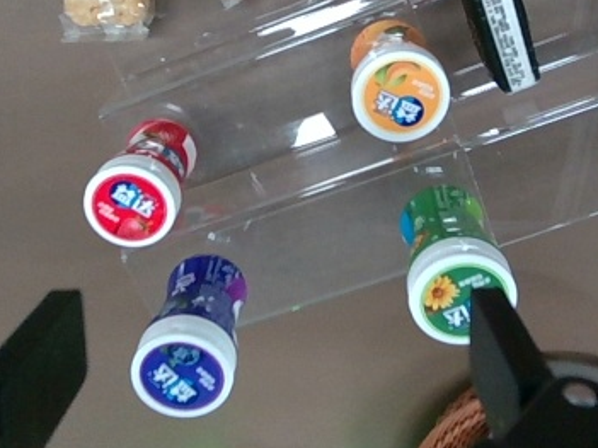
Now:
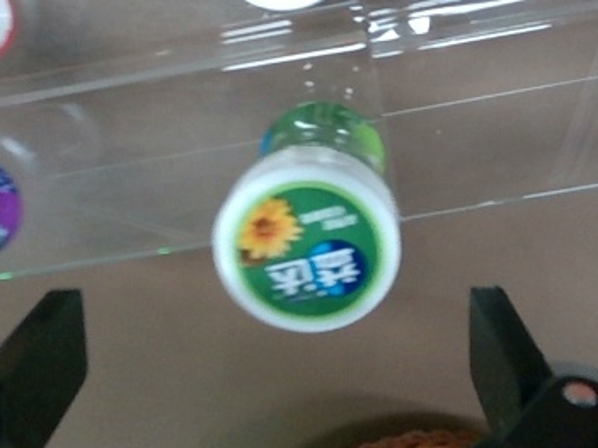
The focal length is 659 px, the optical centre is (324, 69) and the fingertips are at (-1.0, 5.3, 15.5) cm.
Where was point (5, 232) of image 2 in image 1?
[242, 302]
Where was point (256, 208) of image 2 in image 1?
[432, 283]
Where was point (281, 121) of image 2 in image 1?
[414, 204]
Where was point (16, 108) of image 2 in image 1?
[232, 221]
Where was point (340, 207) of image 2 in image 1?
[480, 274]
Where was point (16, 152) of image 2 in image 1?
[235, 248]
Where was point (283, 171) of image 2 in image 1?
[443, 259]
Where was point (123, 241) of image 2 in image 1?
[315, 291]
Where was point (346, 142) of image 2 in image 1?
[466, 220]
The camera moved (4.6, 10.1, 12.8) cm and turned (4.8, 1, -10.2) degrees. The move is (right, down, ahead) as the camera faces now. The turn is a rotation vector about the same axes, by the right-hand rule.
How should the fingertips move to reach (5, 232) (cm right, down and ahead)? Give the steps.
Same point in image 1: (242, 302)
Lens distortion: small
With the camera's turn undone = (242, 302) rotated by (-4.8, -1, 10.2) degrees = (181, 346)
Shift in x = 181 - 5 = 176 px
Pixels from centre = 181 - 324 = -143 px
Depth = (focal length * move right - pixels from centre * move ahead) / shift = (659 * 4.6 - (-143) * 12.8) / 176 = (3031.4 - (-1830.4)) / 176 = 4861.8 / 176 = 27.6 cm
Right of the camera ~ -13.5 cm
Down from the camera ~ 6.9 cm
From the fingertips = (right, down, depth) - fingertips = (-13.5, 6.9, 27.6) - (-1.0, 5.3, 15.5) = (-12.5, 1.6, 12.1) cm
Between the fingers? no
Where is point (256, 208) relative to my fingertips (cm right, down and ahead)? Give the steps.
Same point in image 1: (432, 283)
Lens distortion: small
With the camera's turn undone = (432, 283) rotated by (-4.8, -1, 10.2) degrees = (378, 360)
Shift in y = 360 - 208 = 152 px
Pixels from centre = 360 - 69 = 291 px
Depth = (focal length * move down - pixels from centre * move ahead) / shift = (659 * 10.1 - 291 * 12.8) / 152 = (6655.9 - 3724.8) / 152 = 2931.1 / 152 = 19.3 cm
Right of the camera = (x - centre x) * depth / focal length = (256 - 324) * 19.3 / 659 = -2.0 cm
Down from the camera = (y - centre y) * depth / focal length = (208 - 69) * 19.3 / 659 = 4.1 cm
From the fingertips = (right, down, depth) - fingertips = (-2.0, 4.1, 19.3) - (-1.0, 5.3, 15.5) = (-1.0, -1.2, 3.8) cm
Between the fingers? no
